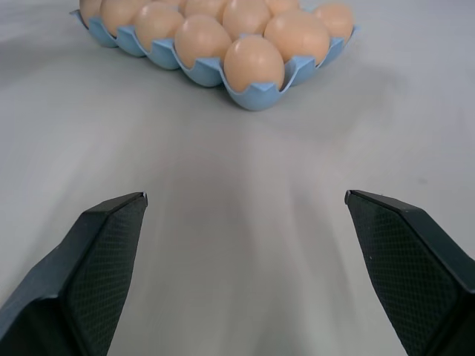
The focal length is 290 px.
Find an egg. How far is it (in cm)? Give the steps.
Position in the image: (202, 37)
Endpoints: (174, 45), (227, 33)
Apparent size = sqrt((227 - 174)**2 + (45 - 33)**2) = 54 px
Actual size ~ 3.9 cm
Distance from the camera = focal length * actual size / apparent size = 290 * 3.9 / 54 = 20.9 cm
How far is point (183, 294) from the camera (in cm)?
11.7
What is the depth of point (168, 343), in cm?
10.4
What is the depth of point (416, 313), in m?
0.066
